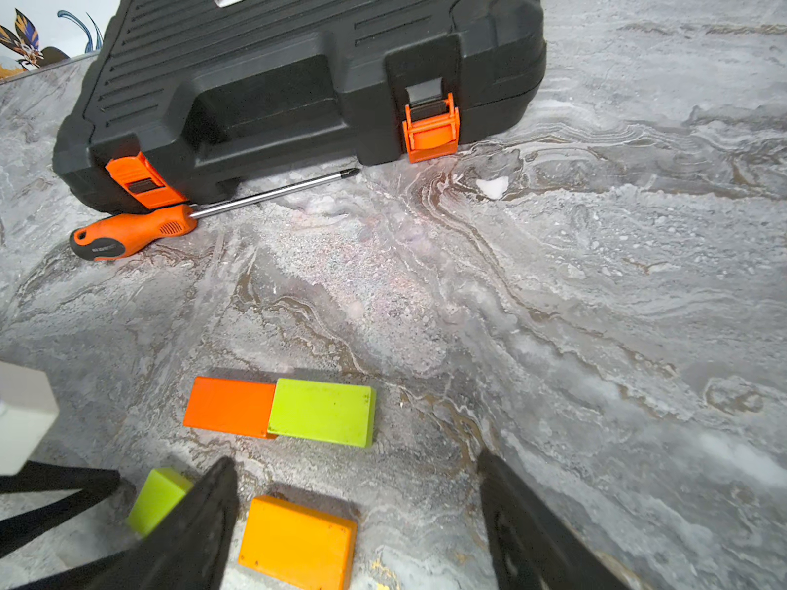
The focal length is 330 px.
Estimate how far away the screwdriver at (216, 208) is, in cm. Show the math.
Physical span ≈ 25.2 cm
Opposite edges: (72, 249), (358, 168)
Apparent span = √((358 − 72)² + (249 − 168)²) = 297 px
Distance from the camera = focal length × physical span / apparent span = 330 × 25.2 / 297 = 28.0 cm
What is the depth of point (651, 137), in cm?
22.1
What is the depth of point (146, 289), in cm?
28.2
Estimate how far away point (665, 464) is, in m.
0.154
